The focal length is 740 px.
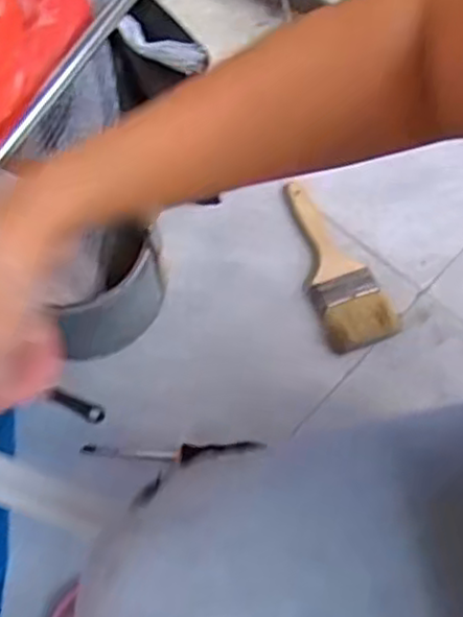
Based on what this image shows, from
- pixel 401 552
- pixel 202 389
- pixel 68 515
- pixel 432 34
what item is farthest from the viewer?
pixel 202 389

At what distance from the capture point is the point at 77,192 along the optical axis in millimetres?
316

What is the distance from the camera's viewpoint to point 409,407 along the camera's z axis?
2.667 feet

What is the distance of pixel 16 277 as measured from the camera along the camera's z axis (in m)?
0.320

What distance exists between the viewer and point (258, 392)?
0.809 meters

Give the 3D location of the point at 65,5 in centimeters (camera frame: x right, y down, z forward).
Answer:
(-16.7, -30.4, 69.9)

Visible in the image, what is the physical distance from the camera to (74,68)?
0.687m

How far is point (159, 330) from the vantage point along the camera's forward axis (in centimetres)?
81.5

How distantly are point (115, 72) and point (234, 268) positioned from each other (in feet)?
0.873

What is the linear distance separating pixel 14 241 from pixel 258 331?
1.776ft

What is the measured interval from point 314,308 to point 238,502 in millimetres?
523

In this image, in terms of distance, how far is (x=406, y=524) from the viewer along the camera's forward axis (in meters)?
0.346

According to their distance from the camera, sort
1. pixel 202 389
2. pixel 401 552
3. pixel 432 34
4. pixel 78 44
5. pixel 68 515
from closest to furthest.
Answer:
1. pixel 432 34
2. pixel 401 552
3. pixel 68 515
4. pixel 78 44
5. pixel 202 389

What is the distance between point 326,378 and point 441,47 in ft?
1.817

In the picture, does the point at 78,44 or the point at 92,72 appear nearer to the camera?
the point at 78,44

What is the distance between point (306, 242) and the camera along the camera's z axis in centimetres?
87.8

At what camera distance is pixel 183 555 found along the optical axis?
31.6 centimetres

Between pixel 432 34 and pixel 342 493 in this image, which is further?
pixel 342 493

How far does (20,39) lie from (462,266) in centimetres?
55.4

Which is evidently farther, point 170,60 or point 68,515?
point 170,60

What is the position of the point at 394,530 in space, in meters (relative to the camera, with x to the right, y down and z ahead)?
(0.070, 0.095, 0.340)

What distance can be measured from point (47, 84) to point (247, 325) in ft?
1.133

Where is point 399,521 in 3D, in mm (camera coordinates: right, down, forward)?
(74, 93, 346)
